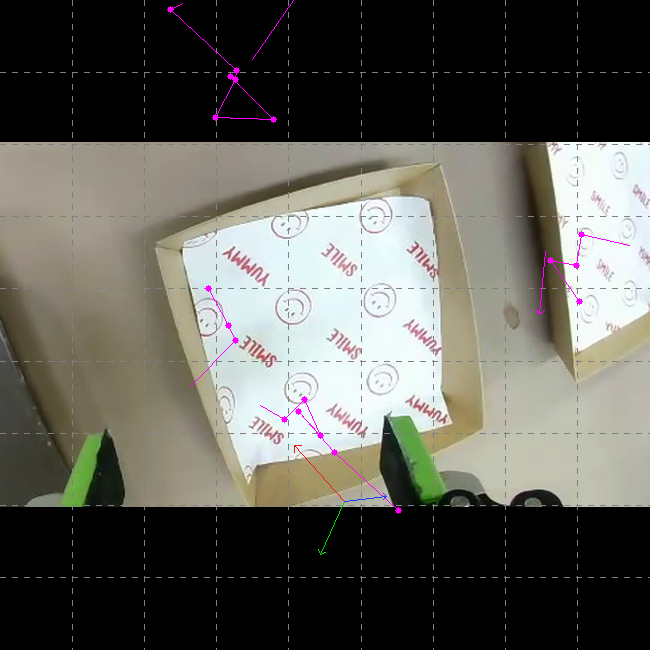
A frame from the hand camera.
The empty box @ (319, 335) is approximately 136 millimeters in width.
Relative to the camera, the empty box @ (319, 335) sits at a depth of 243 millimeters.
